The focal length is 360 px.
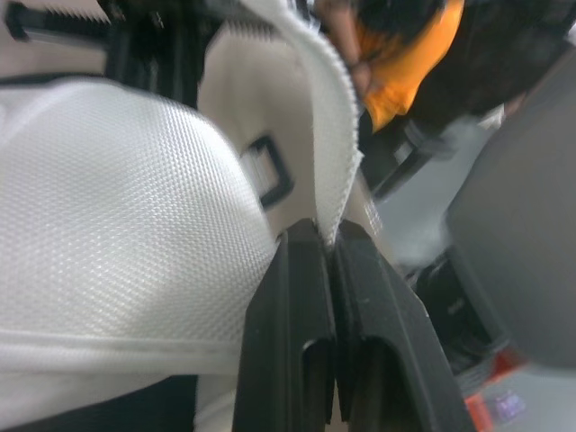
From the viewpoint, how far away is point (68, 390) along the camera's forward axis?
7.0 centimetres

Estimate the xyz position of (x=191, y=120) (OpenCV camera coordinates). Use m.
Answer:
(-0.031, -0.031, 0.113)

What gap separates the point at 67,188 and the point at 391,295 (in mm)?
76

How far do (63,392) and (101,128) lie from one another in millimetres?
67

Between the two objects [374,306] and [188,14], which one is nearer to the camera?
[374,306]

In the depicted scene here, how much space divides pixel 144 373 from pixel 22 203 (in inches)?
1.78

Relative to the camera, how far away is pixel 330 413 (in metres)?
0.062

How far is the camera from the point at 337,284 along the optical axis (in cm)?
6.7

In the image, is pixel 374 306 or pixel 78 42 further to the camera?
pixel 78 42

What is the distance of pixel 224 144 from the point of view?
11.7 centimetres

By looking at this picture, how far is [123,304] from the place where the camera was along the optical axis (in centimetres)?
7.1

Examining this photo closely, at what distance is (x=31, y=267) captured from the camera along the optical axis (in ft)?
0.224

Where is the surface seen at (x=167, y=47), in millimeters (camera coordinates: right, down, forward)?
(-47, -66, 136)

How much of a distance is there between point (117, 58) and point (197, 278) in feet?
0.303

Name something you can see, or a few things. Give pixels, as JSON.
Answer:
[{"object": "white strap", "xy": [336, 117]}]

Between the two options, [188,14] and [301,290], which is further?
[188,14]

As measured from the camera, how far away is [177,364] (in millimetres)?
70

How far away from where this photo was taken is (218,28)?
145 mm
